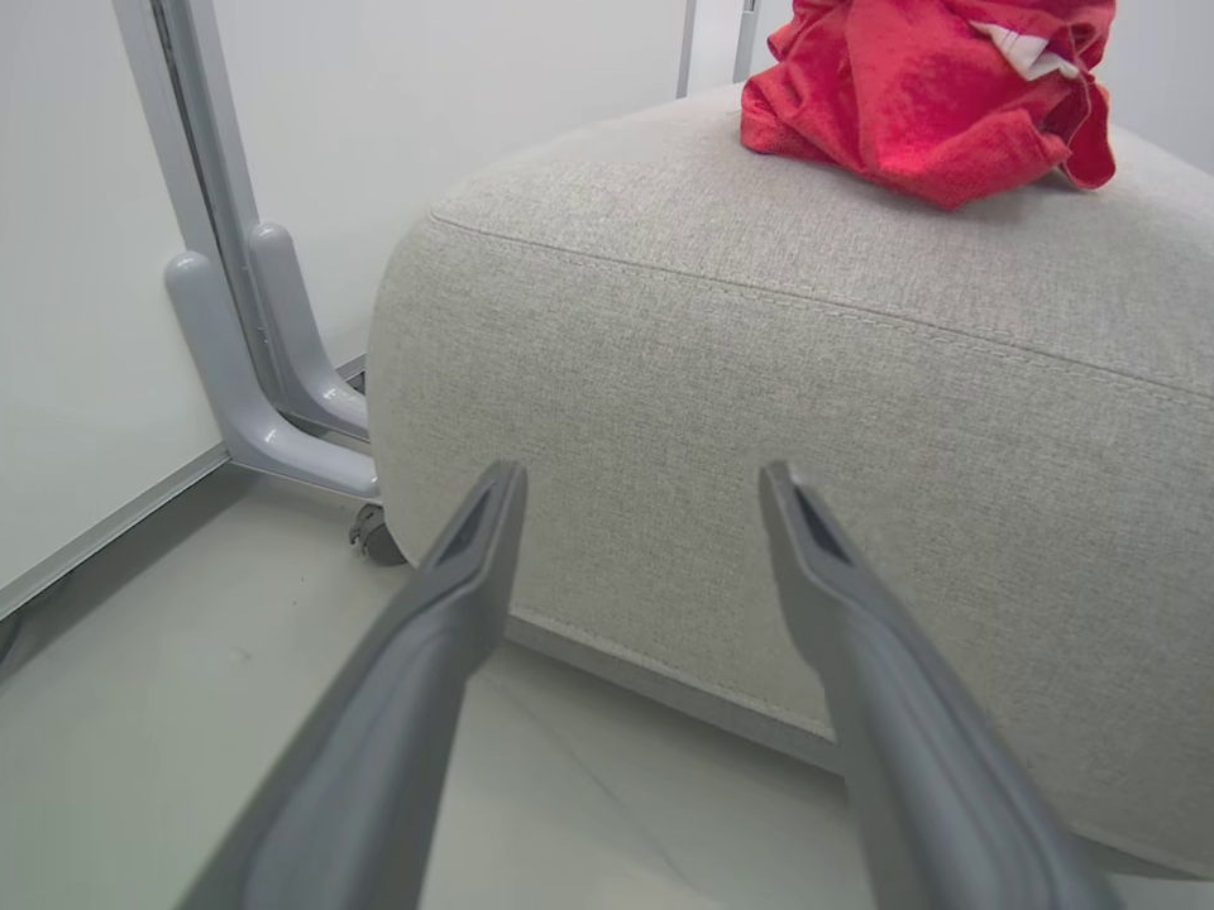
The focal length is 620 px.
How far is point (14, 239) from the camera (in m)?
0.350
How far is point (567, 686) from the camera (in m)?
0.462
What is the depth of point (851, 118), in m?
0.290
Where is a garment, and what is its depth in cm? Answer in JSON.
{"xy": [935, 92], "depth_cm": 25.7}
